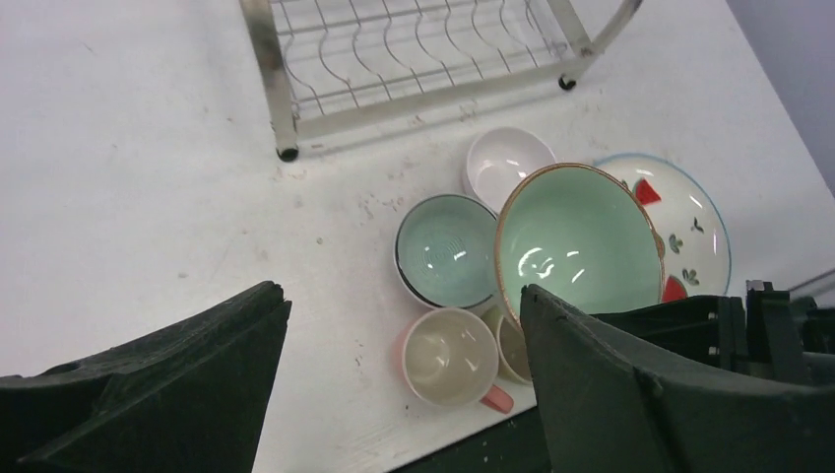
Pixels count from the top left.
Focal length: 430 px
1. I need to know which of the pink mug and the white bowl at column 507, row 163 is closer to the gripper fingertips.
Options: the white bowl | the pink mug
the pink mug
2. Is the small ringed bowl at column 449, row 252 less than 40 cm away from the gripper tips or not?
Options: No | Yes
Yes
